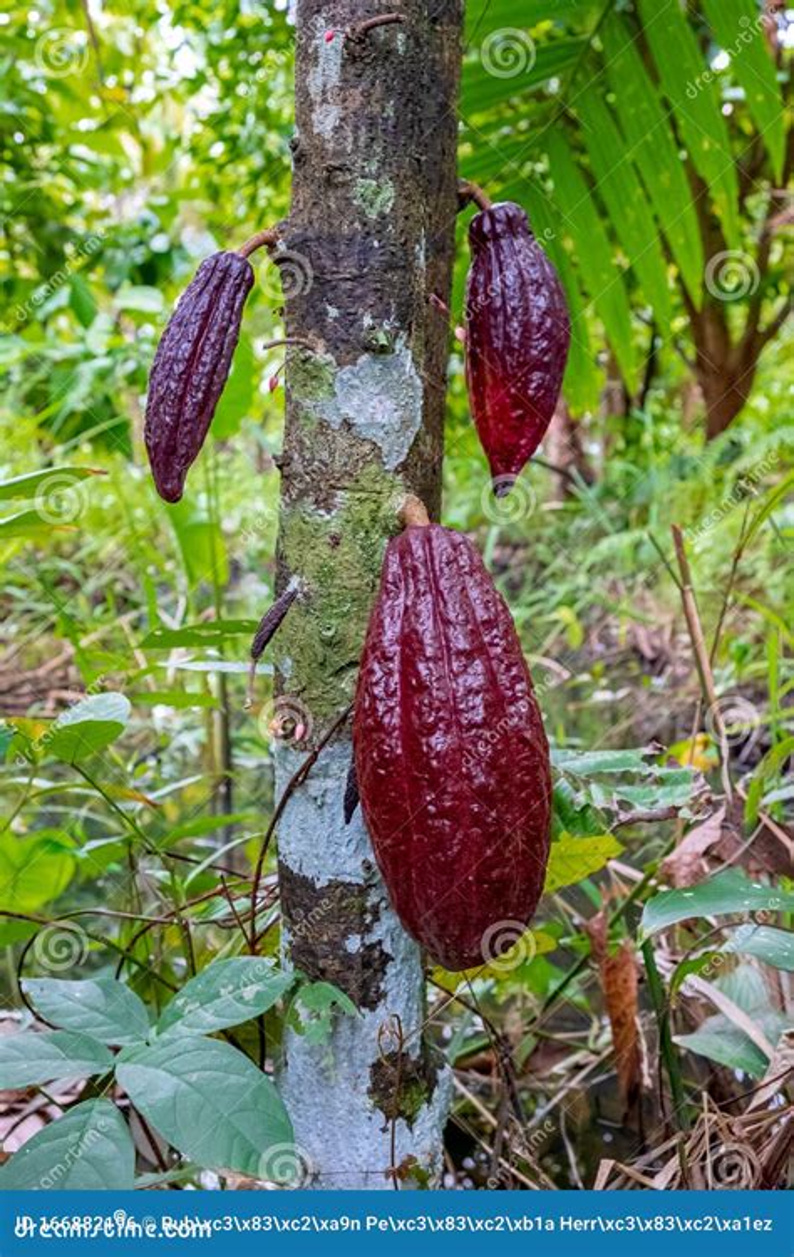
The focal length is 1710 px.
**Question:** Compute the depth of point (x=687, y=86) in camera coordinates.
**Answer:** About 118.9 cm

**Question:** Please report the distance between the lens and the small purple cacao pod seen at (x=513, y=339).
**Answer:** About 82.2 cm

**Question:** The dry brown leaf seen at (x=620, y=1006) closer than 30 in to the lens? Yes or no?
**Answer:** No

